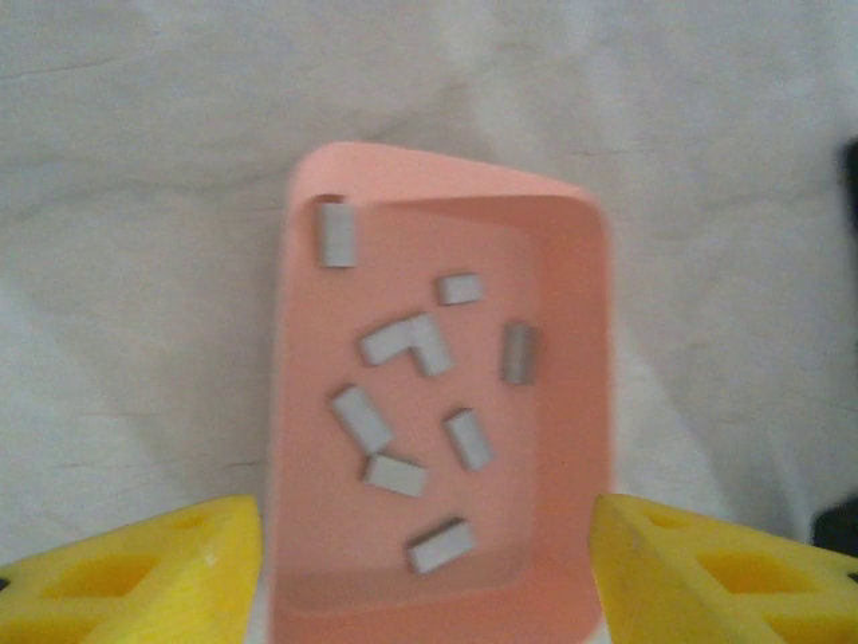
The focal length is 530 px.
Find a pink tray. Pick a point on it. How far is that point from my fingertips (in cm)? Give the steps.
Where the fingertips would meet: at (425, 523), depth ≈ 9.3 cm
Pink tray: at (436, 215), depth ≈ 23.5 cm
Ahead = object depth − fingertip depth = 23.5 − 9.3 = 14.2 cm
Right of the fingertips ≈ 0.6 cm
Down from the fingertips ≈ -8.3 cm
Total distance = √(ahead² + right² + down²) = √(14.2² + 0.6² + (-8.3)²) = 16.5 cm
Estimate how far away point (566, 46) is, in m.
0.273
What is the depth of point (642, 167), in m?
0.286
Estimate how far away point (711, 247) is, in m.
0.301
